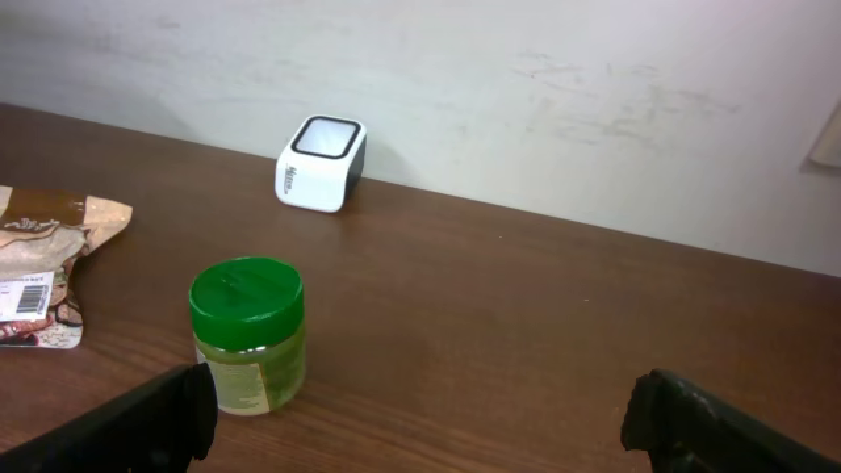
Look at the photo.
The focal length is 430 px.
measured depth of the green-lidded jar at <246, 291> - 257 mm
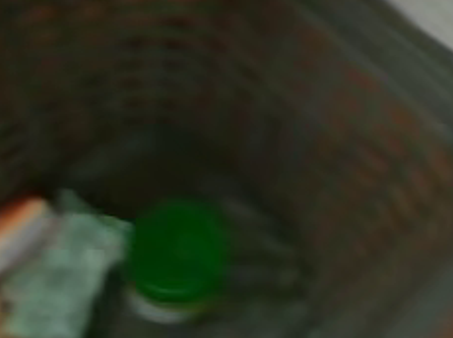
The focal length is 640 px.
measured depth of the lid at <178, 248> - 451 mm
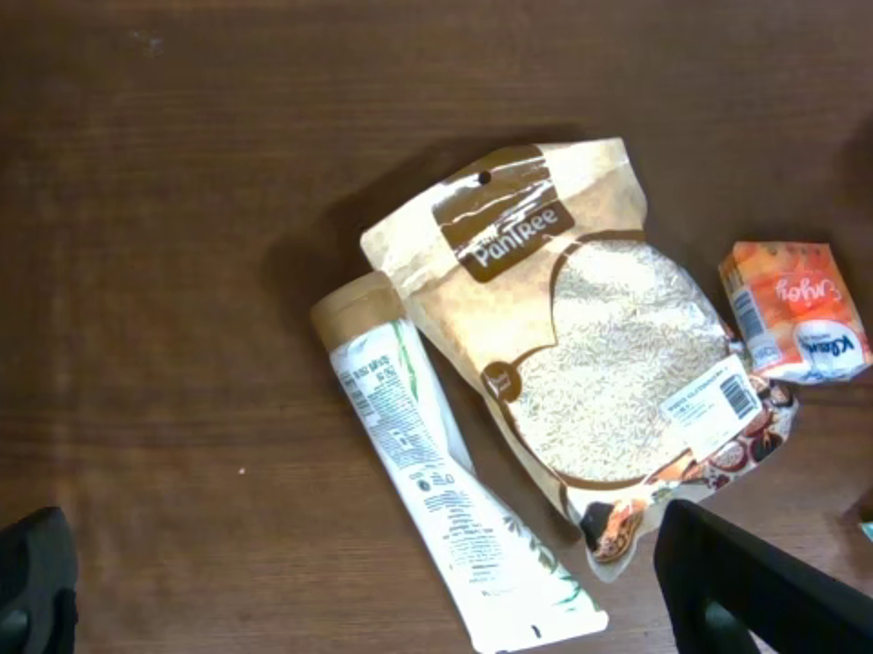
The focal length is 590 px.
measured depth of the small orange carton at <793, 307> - 312 mm
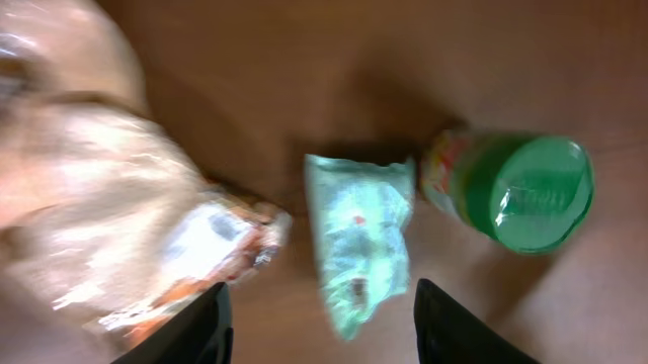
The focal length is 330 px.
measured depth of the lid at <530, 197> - 174 mm
